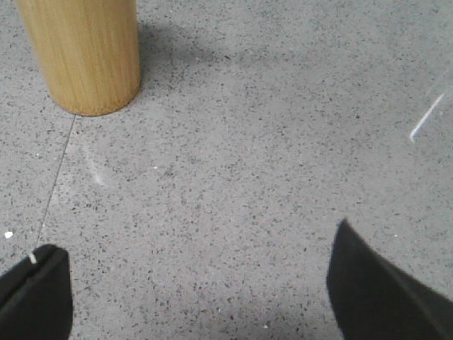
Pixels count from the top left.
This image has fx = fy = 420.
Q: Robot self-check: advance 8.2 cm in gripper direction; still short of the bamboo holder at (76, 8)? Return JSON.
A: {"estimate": true}
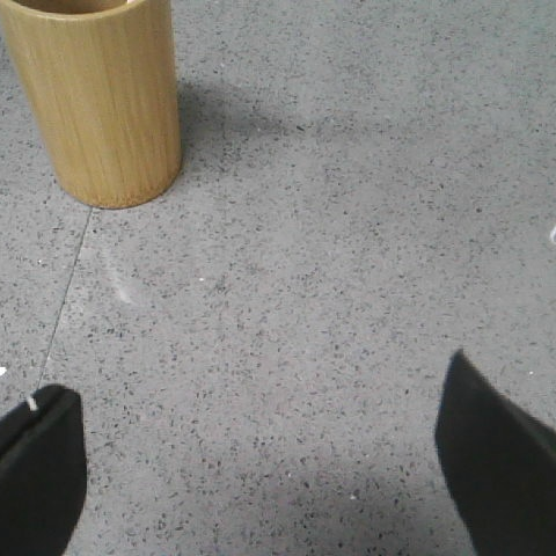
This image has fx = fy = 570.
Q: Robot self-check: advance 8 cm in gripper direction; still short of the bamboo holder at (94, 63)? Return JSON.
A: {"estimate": true}
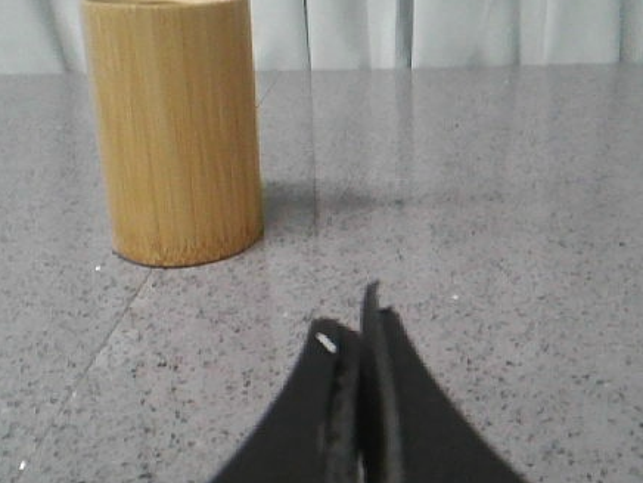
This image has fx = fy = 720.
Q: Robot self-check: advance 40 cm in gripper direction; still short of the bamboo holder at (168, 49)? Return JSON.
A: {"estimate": false}
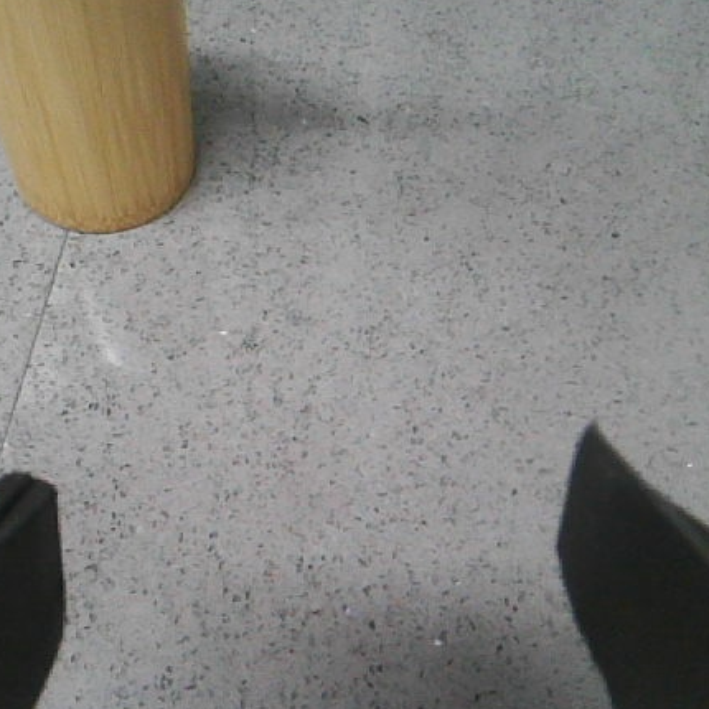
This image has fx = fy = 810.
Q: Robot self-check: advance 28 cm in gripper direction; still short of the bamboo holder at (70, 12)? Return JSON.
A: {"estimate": false}
